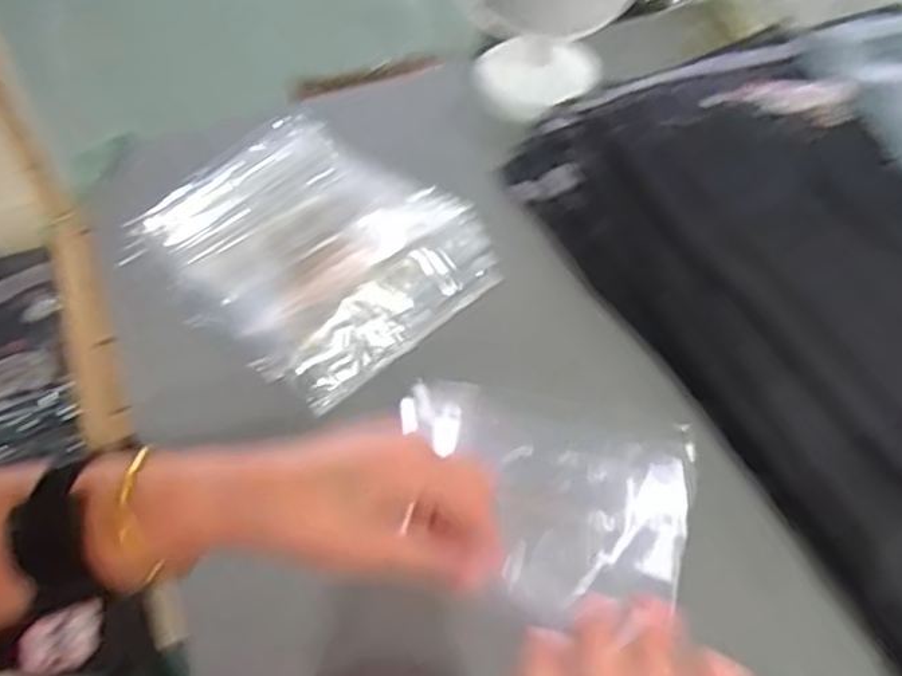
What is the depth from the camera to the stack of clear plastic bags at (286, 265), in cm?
73.0
